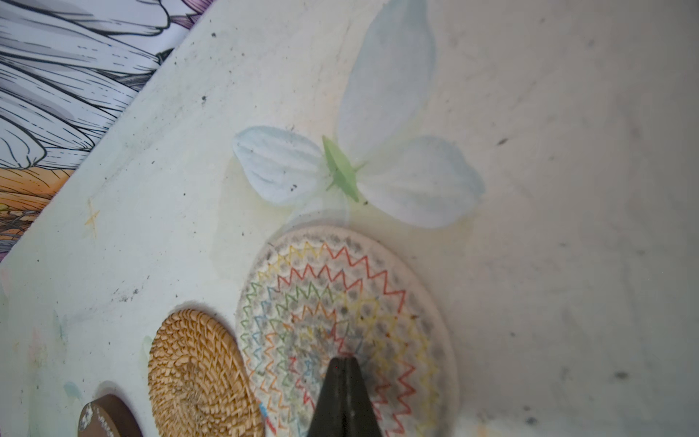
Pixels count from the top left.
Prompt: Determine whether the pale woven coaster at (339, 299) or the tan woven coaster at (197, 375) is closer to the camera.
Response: The pale woven coaster.

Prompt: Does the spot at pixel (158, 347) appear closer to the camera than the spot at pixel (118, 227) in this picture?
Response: Yep.

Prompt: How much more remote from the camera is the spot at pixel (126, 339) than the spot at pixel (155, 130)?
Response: 3.1 centimetres.

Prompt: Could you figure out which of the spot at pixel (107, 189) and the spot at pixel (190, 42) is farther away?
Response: The spot at pixel (107, 189).

